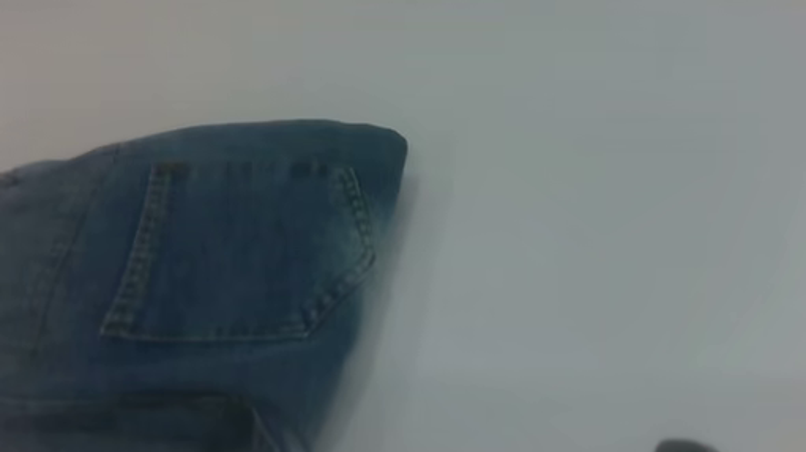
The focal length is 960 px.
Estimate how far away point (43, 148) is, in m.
0.585
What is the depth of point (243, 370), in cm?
40.0
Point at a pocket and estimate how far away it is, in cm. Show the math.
Location: (250, 249)
Edges: (131, 251), (373, 251)
Size in pixels = 373 - 131 = 242 px
Physical size: about 10.9 cm
Depth = focal length * physical size / size in pixels = 960 * 10.9 / 242 = 43.2 cm
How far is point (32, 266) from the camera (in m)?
0.441
